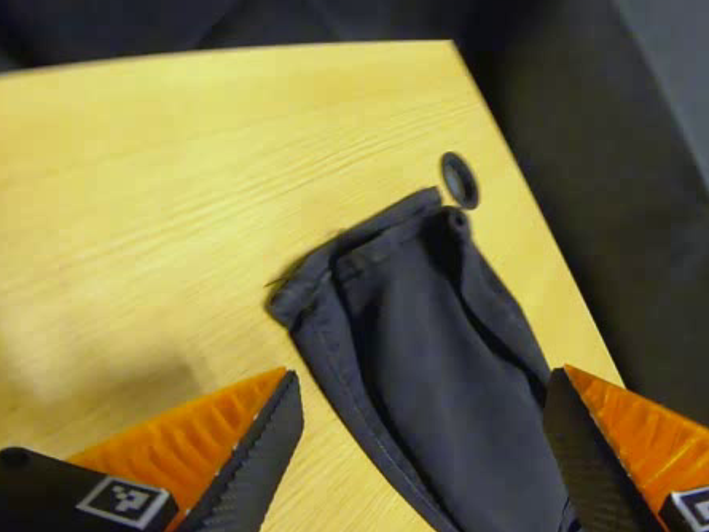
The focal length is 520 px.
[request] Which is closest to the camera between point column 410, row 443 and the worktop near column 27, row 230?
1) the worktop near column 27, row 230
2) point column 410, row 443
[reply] 1)
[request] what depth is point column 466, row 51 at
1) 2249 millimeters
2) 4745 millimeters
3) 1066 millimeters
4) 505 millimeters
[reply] 4)
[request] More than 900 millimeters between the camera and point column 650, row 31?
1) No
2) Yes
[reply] 1)
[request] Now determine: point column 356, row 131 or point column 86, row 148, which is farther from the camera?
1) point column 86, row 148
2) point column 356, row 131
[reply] 2)
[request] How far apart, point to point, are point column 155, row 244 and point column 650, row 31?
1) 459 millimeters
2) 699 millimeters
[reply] 1)
